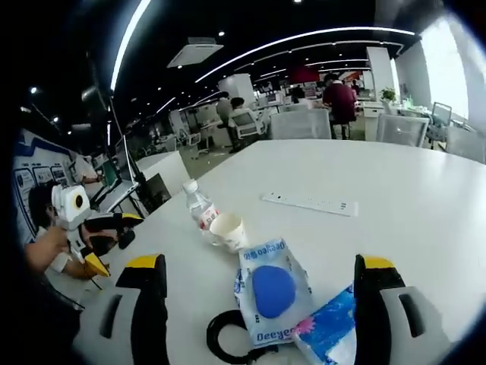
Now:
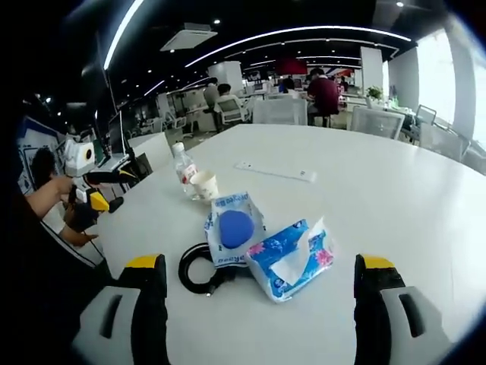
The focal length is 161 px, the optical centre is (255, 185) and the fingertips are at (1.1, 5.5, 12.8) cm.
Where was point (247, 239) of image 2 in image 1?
[289, 305]
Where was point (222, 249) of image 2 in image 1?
[259, 320]
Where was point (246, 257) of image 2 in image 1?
[294, 337]
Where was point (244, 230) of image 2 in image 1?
[285, 293]
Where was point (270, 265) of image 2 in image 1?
[327, 351]
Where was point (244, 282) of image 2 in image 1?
[288, 353]
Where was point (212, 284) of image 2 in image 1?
[251, 358]
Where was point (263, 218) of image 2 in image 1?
[306, 277]
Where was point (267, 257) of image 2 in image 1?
[322, 339]
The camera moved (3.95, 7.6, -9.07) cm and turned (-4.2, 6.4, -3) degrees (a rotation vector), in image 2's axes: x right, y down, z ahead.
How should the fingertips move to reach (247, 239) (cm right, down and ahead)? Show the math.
In image 1: (289, 305)
Lens distortion: too large to triangulate
Estimated depth ≈ 31.7 cm
Right of the camera ≈ -1.8 cm
Down from the camera ≈ 11.3 cm
From the fingertips = (right, down, depth) − fingertips = (-1.8, 11.3, 31.7) − (1.1, 5.5, 12.8) = (-2.9, 5.8, 18.9) cm
Between the fingers? no
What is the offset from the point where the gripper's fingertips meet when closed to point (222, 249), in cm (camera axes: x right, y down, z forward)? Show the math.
In image 1: (259, 320)
Lens distortion: too large to triangulate
Estimated depth ≈ 29.6 cm
Right of the camera ≈ -6.7 cm
Down from the camera ≈ 12.8 cm
From the fingertips = (right, down, depth) − fingertips = (-6.7, 12.8, 29.6) − (1.1, 5.5, 12.8) = (-7.8, 7.3, 16.8) cm
Between the fingers? no
